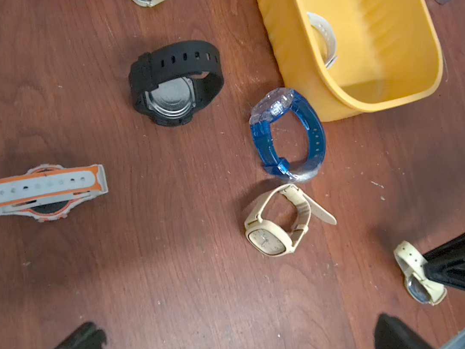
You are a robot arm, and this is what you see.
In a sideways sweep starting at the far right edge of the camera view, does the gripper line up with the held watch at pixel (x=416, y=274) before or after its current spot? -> Before.
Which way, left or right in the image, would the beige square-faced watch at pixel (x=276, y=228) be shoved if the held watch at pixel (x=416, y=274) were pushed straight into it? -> Left.
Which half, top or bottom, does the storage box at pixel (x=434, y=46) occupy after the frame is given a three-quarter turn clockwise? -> Top.
